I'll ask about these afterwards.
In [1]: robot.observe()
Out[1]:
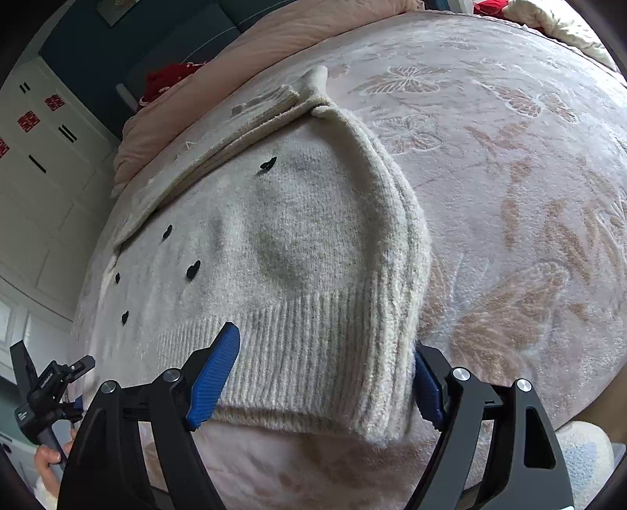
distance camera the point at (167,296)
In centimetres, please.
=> That's 21.7 cm.
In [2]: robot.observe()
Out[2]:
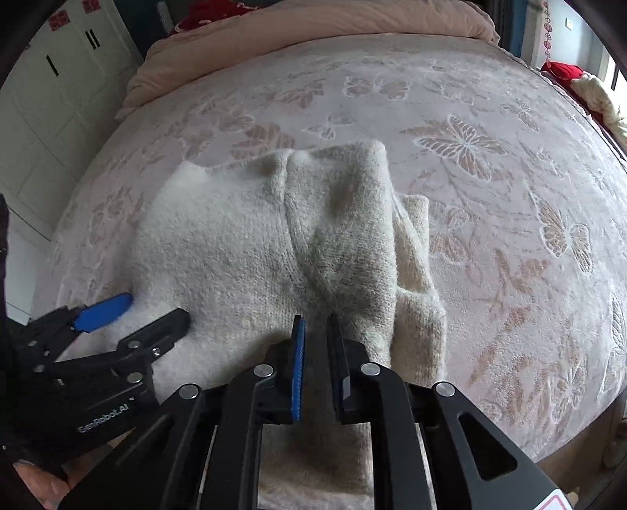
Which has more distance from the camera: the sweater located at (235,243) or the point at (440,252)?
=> The point at (440,252), I'd say.
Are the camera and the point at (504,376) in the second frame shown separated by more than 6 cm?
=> Yep
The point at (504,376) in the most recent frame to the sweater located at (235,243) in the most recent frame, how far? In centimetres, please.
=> I get 22.0 cm.
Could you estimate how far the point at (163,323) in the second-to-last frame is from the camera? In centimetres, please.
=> Around 19.7 cm.
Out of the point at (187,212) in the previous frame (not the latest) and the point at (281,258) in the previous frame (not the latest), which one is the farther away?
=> The point at (187,212) in the previous frame (not the latest) is the more distant one.
